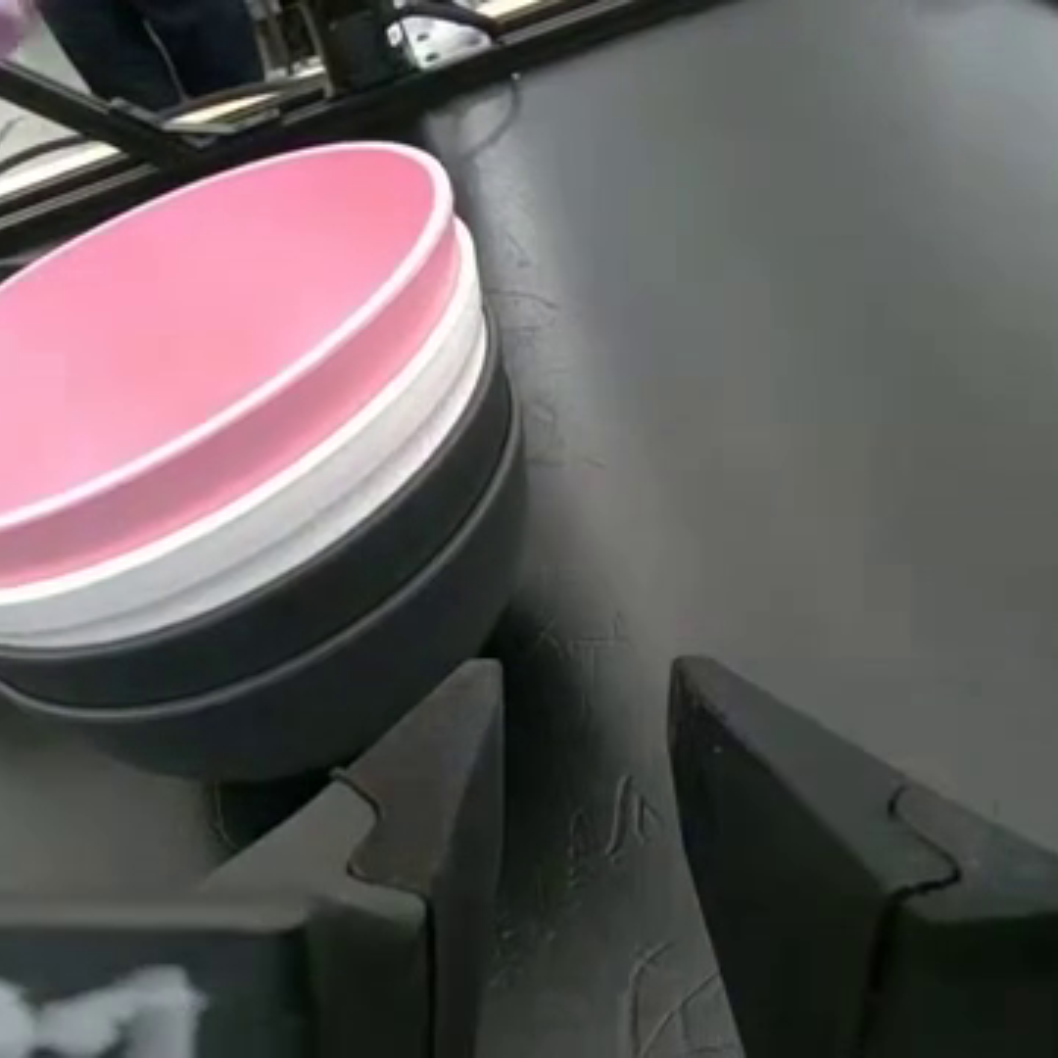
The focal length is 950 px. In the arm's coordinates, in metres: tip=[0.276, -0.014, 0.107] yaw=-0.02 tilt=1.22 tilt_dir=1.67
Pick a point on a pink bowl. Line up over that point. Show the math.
Pink bowl: at (139, 380)
Where the gripper would land: below the image
Error right in the image ≈ -0.127 m
Error up in the image ≈ 0.163 m
Image right, in the arm's axes = (cos(yaw), sin(yaw)) = (cos(-0.02), sin(-0.02)) = (1.000, -0.020)
Image up, in the arm's axes = (-sin(yaw), cos(yaw)) = (0.020, 1.000)
Move = error right * image right + error up * image up = -0.127 * (1.000, -0.020) + 0.163 * (0.020, 1.000) = (-0.124, 0.166) m
New position = tip + move = (0.276, -0.014) + (-0.124, 0.166) = (0.152, 0.152) m
Distance to move = sqrt((-0.124)^2 + 0.166^2) = 0.207 m
Lined up already (within 0.02 m)? 0.207 >= 0.02, so no
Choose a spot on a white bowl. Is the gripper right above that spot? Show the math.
White bowl: at (224, 556)
Where the gripper would land: below the image
Error right in the image ≈ -0.064 m
Error up in the image ≈ 0.052 m
Image right, in the arm's axes = (cos(yaw), sin(yaw)) = (cos(-0.02), sin(-0.02)) = (1.000, -0.020)
Image up, in the arm's axes = (-sin(yaw), cos(yaw)) = (0.020, 1.000)
Move = error right * image right + error up * image up = -0.064 * (1.000, -0.020) + 0.052 * (0.020, 1.000) = (-0.063, 0.053) m
New position = tip + move = (0.276, -0.014) + (-0.063, 0.053) = (0.213, 0.039) m
Distance to move = sqrt((-0.063)^2 + 0.053^2) = 0.082 m
Lined up (within 0.02 m)? 0.082 >= 0.02, so no
